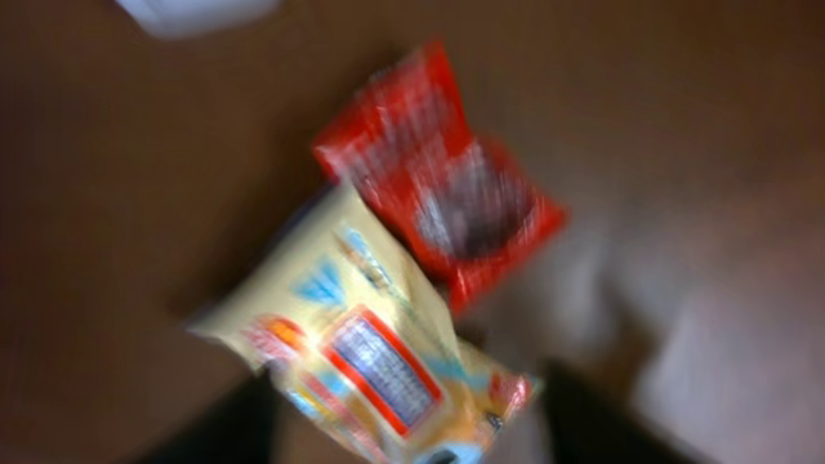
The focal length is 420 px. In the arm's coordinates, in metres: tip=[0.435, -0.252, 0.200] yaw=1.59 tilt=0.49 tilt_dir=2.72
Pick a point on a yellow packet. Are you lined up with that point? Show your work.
Yellow packet: at (337, 315)
Where the gripper would land: (351, 279)
Offset right in the picture ≈ -0.009 m
Offset up in the picture ≈ -0.024 m
Picture right, in the arm's axes = (cos(yaw), sin(yaw)) = (cos(1.59), sin(1.59)) = (-0.019, 1.000)
Picture up, in the arm's axes = (-sin(yaw), cos(yaw)) = (-1.000, -0.019)
Move = offset right × picture right + offset up × picture up = -0.009 × (-0.019, 1.000) + (-0.024) × (-1.000, -0.019) = (0.024, -0.009) m
Target = tip + move = (0.435, -0.252) + (0.024, -0.009) = (0.459, -0.261) m
Distance to move = √(0.024² + (-0.009)²) = 0.026 m
Lined up (within 0.02 m)? 0.026 ≥ 0.02, so no
